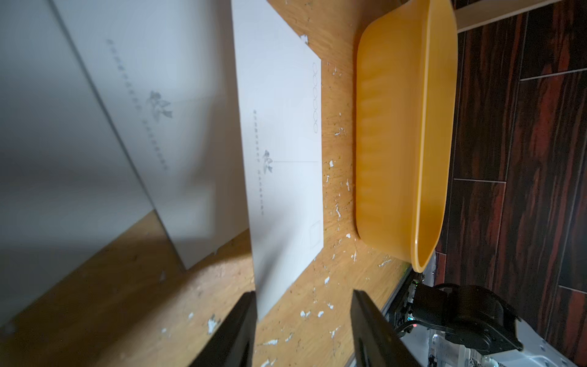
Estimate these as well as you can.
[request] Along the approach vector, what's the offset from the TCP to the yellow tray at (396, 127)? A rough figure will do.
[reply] 4 inches
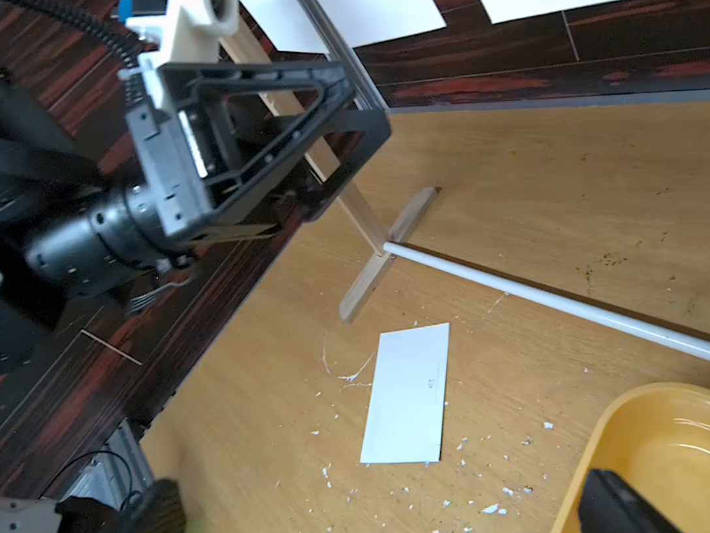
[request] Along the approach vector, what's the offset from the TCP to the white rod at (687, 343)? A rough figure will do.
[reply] 9 inches
